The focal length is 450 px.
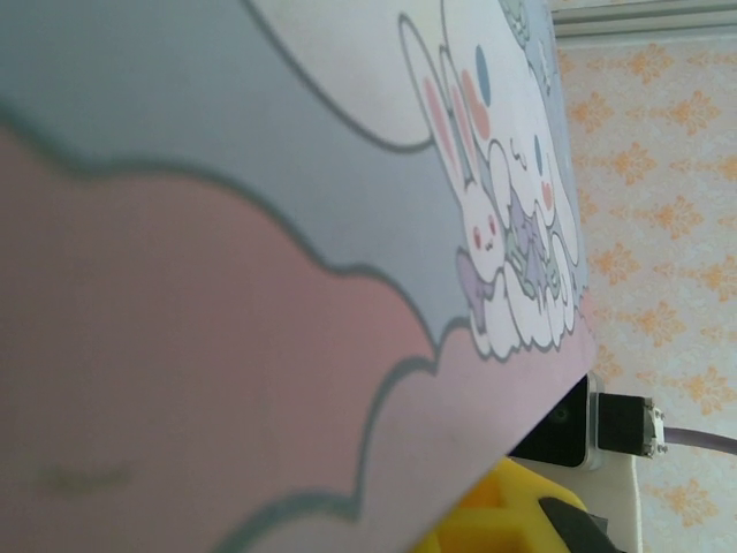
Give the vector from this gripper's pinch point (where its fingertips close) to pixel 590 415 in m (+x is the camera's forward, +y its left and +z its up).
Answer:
(0.087, -0.090, -0.021)

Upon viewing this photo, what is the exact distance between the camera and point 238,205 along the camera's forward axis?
0.159 feet

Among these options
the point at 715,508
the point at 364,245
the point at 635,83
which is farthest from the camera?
the point at 635,83

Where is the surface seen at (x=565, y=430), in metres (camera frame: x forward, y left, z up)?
(0.183, -0.083, -0.062)

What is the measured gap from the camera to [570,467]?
177mm

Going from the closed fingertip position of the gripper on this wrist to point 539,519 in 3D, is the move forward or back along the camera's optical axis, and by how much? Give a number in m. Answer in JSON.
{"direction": "back", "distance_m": 0.036}

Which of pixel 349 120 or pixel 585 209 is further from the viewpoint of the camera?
pixel 585 209

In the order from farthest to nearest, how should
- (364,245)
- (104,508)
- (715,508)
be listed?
(715,508) → (364,245) → (104,508)

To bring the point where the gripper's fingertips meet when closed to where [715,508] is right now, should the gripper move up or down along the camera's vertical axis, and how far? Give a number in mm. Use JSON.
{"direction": "down", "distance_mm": 247}

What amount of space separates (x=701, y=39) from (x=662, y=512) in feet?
2.034

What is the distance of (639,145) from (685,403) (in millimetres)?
348

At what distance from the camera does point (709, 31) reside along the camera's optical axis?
592 mm

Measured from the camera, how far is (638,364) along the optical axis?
1.951ft

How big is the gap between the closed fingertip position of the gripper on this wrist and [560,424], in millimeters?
124

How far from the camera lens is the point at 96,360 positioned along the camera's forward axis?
38 mm

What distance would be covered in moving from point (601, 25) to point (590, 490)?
682 mm

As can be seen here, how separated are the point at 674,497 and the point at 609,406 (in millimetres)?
531

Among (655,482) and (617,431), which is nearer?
(617,431)

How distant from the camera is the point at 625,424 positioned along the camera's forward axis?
177mm

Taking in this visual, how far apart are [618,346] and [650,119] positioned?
1.034 ft

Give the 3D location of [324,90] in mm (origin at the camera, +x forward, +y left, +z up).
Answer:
(60, 5, 25)

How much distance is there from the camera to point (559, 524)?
0.056m

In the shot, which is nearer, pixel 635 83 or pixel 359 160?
pixel 359 160

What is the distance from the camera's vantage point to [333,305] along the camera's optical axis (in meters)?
0.055

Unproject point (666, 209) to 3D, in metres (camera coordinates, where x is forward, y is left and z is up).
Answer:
(0.600, -0.406, 0.092)

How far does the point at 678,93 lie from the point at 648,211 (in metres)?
0.164

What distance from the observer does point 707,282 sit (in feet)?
1.881
